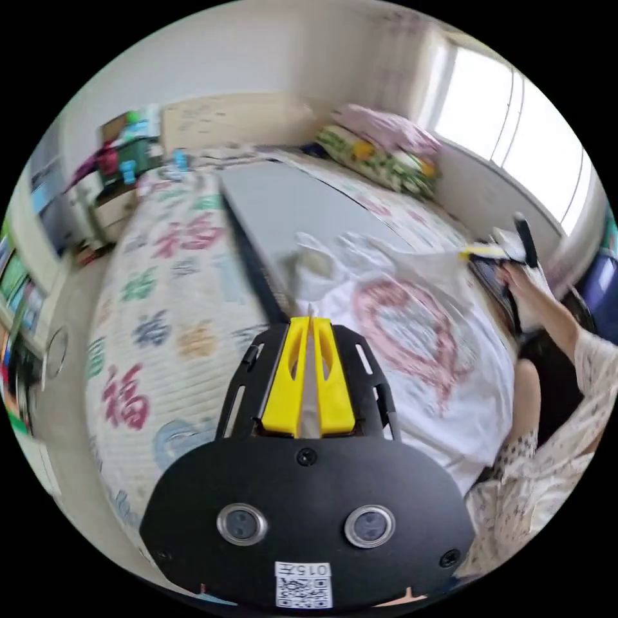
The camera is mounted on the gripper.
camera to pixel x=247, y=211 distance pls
About 65.5 centimeters

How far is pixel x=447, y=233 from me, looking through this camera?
About 104.8 centimeters

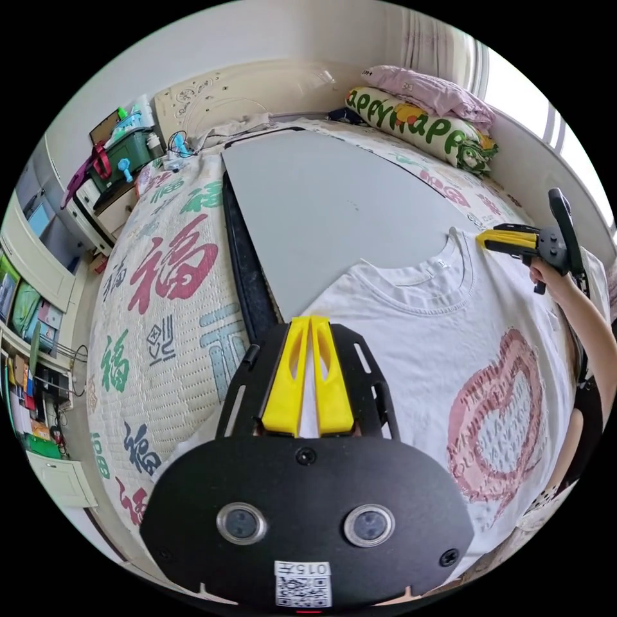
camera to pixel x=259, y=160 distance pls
About 56.1 centimeters

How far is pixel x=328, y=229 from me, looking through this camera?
About 34.0 centimeters

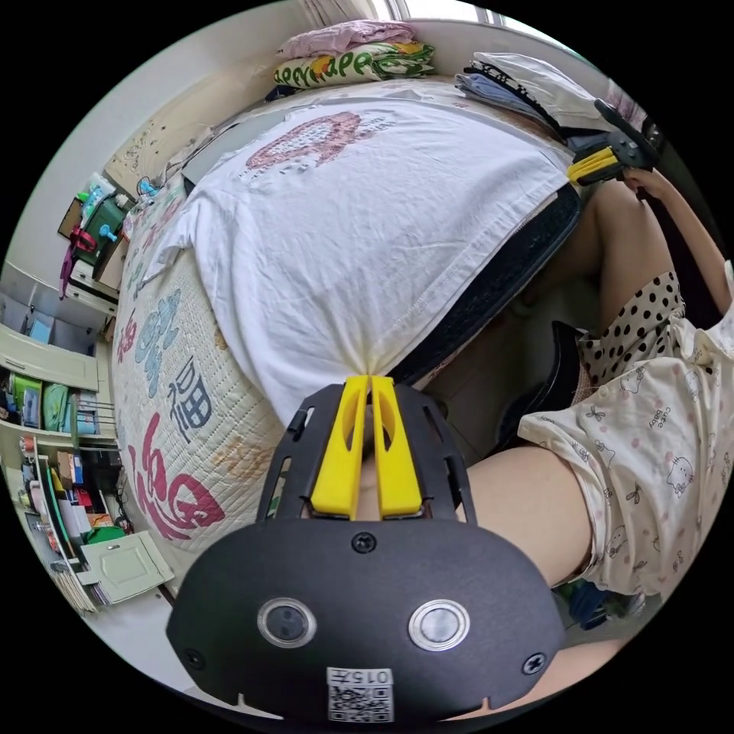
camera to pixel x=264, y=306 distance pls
About 24.6 centimeters

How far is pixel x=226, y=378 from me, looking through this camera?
About 25.4 centimeters

